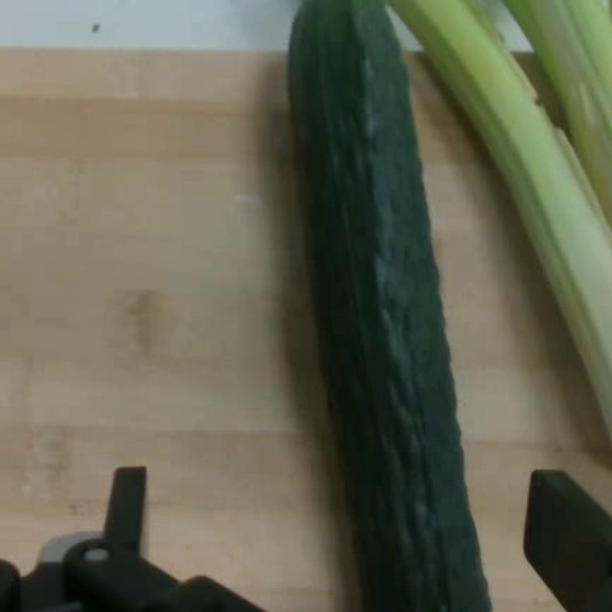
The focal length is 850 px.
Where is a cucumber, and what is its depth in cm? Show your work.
Position in the image: (376, 281)
Edges: (317, 323), (442, 304)
Size in the image = sqrt((442 - 317)^2 + (323 - 304)^2) = 126 px
Real size ≈ 3.7 cm
Distance from the camera = focal length * real size / size in the image = 850 * 3.7 / 126 = 25.0 cm
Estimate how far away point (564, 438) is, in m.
0.27
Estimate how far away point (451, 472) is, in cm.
24.3
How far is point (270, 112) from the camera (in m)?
0.30
